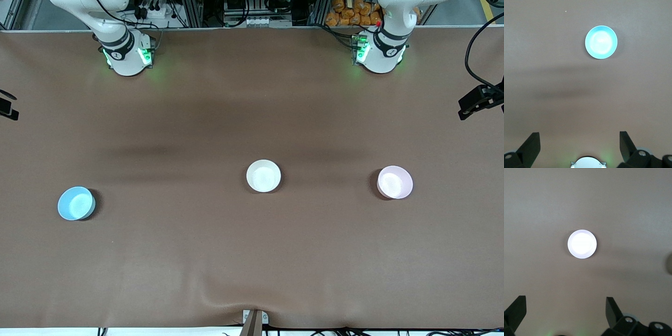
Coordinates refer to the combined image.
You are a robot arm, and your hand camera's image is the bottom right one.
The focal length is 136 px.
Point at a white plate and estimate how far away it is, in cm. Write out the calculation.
Location: (582, 243)
Endpoints: (567, 244), (596, 244)
Span in pixels = 596 - 567 = 29 px
True span ≈ 12.6 cm
Depth = focal length × true span / span in pixels = 136 × 12.6 / 29 = 59.1 cm
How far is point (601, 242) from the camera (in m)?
0.600
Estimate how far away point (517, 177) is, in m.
0.575
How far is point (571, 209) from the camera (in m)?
0.584
